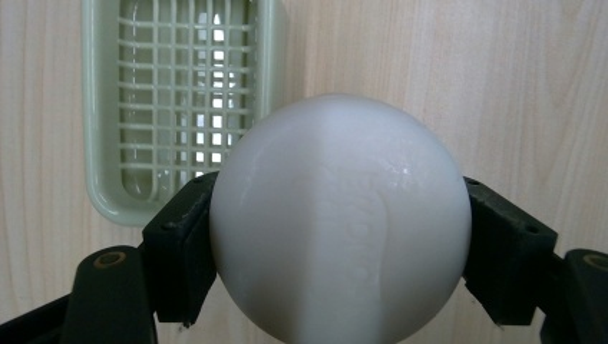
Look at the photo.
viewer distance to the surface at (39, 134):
172 millimeters
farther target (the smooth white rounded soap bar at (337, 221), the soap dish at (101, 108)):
the soap dish
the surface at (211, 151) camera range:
157 millimeters
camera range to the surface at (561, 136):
163 millimeters
